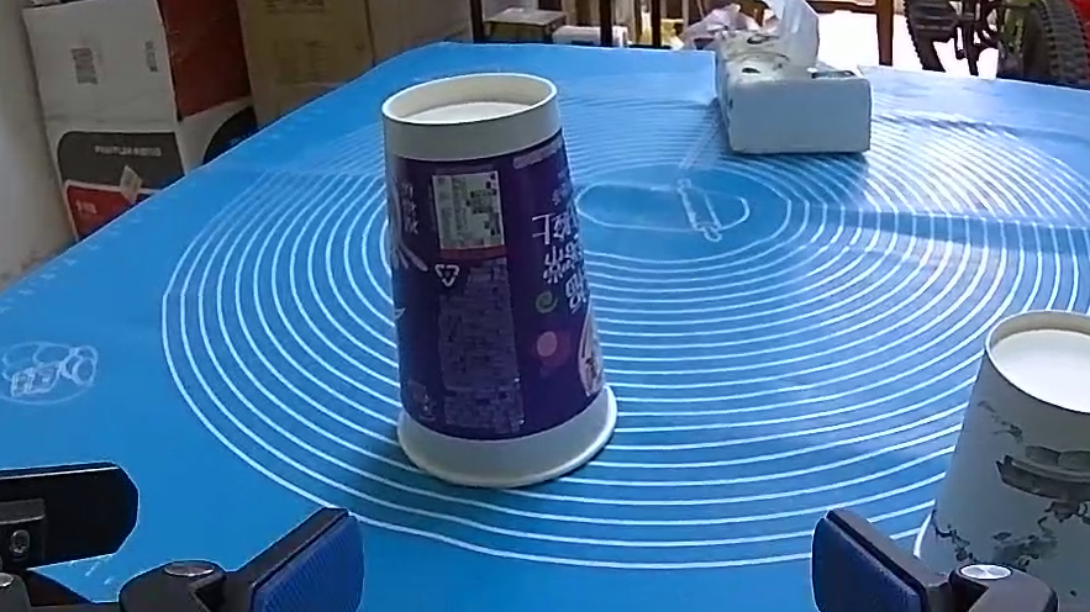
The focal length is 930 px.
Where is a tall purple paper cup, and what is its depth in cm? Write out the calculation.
Location: (504, 391)
Edges: (489, 75), (511, 486)
Span in the image = √((511 − 489)² + (486 − 75)²) = 412 px
True span ≈ 13.6 cm
Distance from the camera = focal length × true span ÷ span in the image = 930 × 13.6 ÷ 412 = 30.7 cm
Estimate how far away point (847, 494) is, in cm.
29.6
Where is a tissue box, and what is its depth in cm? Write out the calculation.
Location: (778, 106)
Edges: (717, 95), (870, 95)
Span in the image = 870 − 717 = 153 px
True span ≈ 9.6 cm
Distance from the camera = focal length × true span ÷ span in the image = 930 × 9.6 ÷ 153 = 58.4 cm
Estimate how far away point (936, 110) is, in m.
0.645
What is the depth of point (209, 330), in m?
0.414
